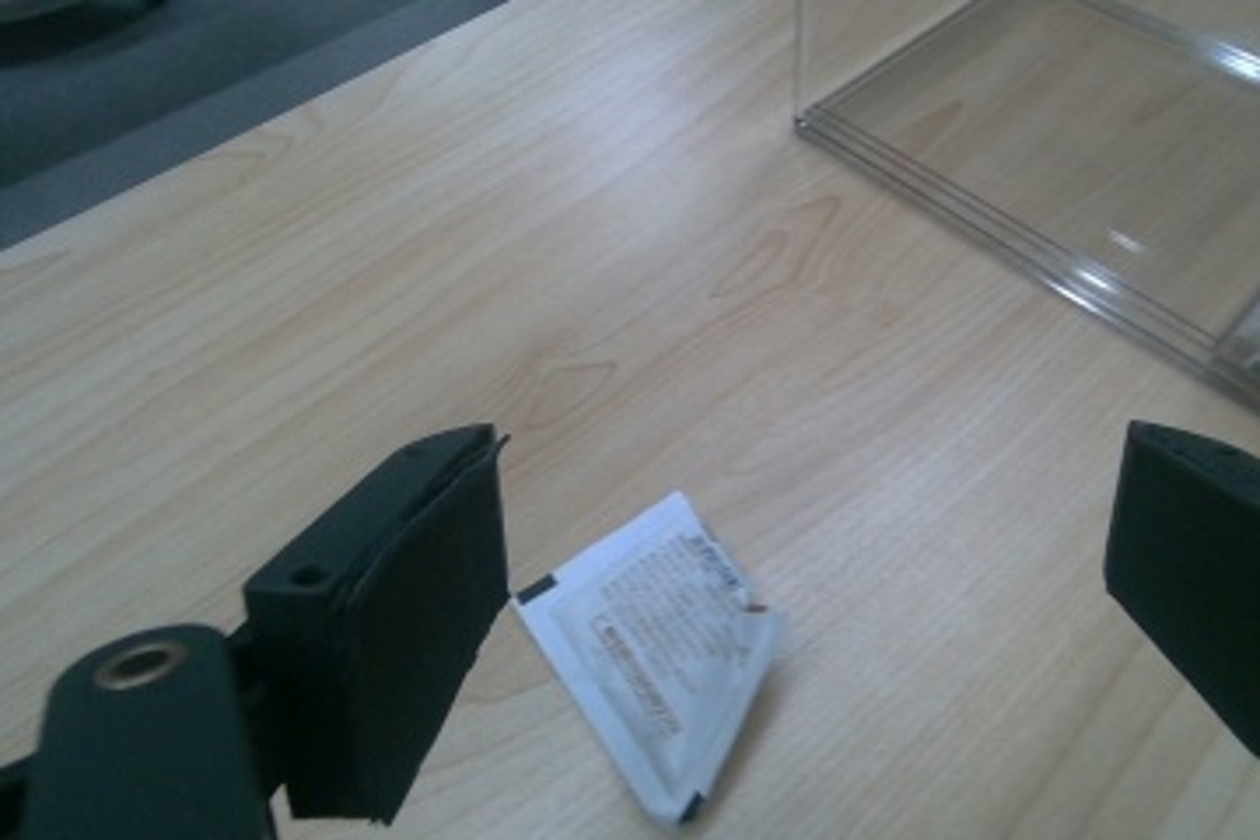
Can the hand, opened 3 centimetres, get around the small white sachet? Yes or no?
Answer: no
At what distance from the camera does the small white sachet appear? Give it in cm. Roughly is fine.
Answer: 17 centimetres
